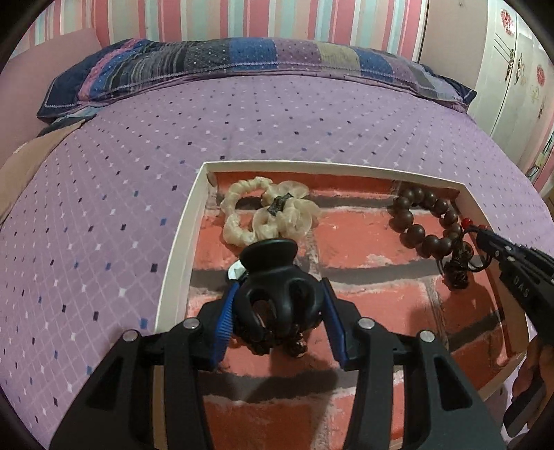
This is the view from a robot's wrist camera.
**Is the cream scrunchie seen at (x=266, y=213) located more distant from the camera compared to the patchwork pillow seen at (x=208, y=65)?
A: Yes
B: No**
B

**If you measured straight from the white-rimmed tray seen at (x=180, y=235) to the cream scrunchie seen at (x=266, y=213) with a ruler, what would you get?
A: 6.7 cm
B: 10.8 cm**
A

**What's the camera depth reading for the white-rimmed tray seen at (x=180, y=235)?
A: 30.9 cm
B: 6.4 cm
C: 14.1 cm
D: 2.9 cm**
C

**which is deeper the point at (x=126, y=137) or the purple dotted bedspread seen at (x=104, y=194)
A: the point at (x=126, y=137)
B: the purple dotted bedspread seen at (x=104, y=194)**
A

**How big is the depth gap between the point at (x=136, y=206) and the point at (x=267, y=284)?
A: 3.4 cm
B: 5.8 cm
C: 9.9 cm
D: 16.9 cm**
C

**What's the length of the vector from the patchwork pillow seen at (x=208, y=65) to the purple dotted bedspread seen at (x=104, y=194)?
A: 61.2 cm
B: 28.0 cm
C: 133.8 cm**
A

